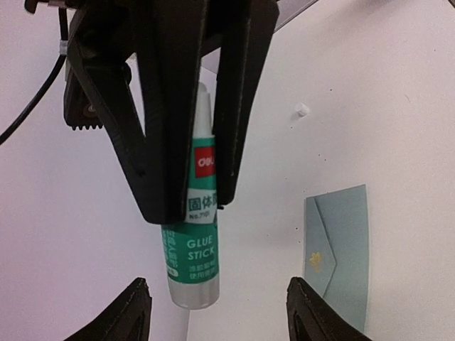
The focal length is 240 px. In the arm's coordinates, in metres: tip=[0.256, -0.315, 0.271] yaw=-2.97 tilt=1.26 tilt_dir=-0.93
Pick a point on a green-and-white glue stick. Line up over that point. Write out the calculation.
Green-and-white glue stick: at (190, 241)
Where the gripper would land: (396, 276)
Offset right in the image ≈ 0.024 m, ignoring height (the point only appears left of the landing spot because of the viewpoint)
Offset up in the image ≈ 0.013 m
Image right, in the arm's axes = (cos(yaw), sin(yaw)) = (cos(-2.97), sin(-2.97)) = (-0.985, -0.171)
Image up, in the arm's axes = (-sin(yaw), cos(yaw)) = (0.171, -0.985)
Move = offset right × image right + offset up × image up = 0.024 × (-0.985, -0.171) + 0.013 × (0.171, -0.985) = (-0.021, -0.017) m
New position = tip + move = (0.256, -0.315) + (-0.021, -0.017) = (0.235, -0.332) m
Length of the move = √((-0.021)² + (-0.017)²) = 0.027 m
Lined up to begin with (within 0.02 m)? 0.027 ≥ 0.02, so no
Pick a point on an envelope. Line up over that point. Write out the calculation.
Envelope: at (337, 249)
Where the gripper would land: (396, 276)
Offset right in the image ≈ -0.081 m
Offset up in the image ≈ 0.061 m
Image right, in the arm's axes = (cos(yaw), sin(yaw)) = (cos(-2.97), sin(-2.97)) = (-0.985, -0.171)
Image up, in the arm's axes = (-sin(yaw), cos(yaw)) = (0.171, -0.985)
Move = offset right × image right + offset up × image up = -0.081 × (-0.985, -0.171) + 0.061 × (0.171, -0.985) = (0.090, -0.046) m
New position = tip + move = (0.256, -0.315) + (0.090, -0.046) = (0.346, -0.361) m
Length of the move = √(0.090² + (-0.046)²) = 0.101 m
Lined up to begin with (within 0.02 m)? 0.101 ≥ 0.02, so no
